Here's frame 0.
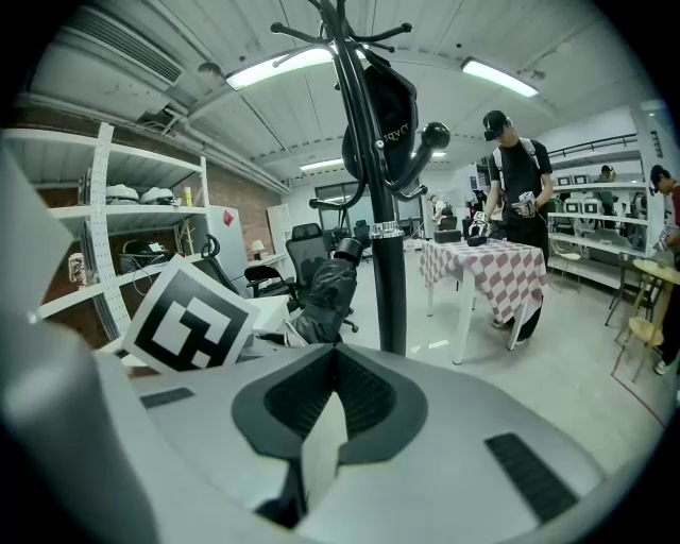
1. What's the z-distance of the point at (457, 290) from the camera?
1.92m
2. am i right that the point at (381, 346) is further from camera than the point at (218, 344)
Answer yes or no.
yes
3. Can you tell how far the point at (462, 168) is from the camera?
4.02m
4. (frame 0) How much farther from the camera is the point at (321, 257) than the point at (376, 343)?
0.52m
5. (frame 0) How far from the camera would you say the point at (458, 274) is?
0.86m
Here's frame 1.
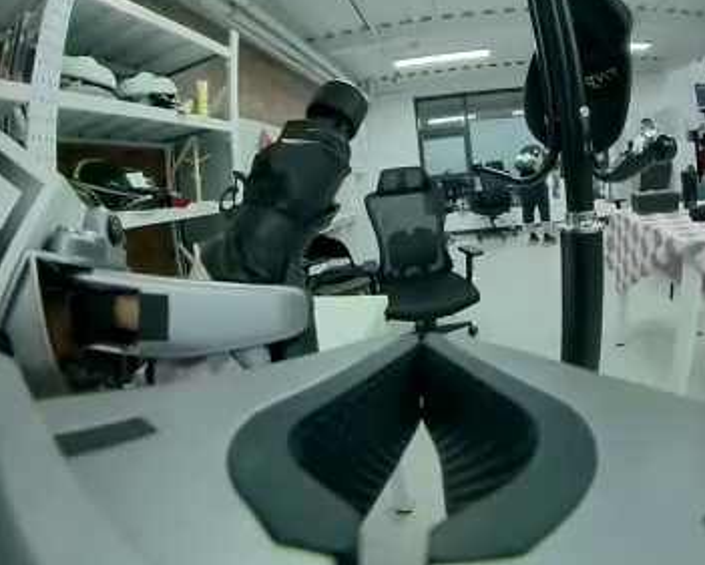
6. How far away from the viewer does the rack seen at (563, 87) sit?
0.22m
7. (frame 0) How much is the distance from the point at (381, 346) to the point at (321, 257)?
1.59m
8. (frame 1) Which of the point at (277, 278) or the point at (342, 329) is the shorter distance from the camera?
the point at (277, 278)
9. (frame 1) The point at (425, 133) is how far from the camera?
4.02m
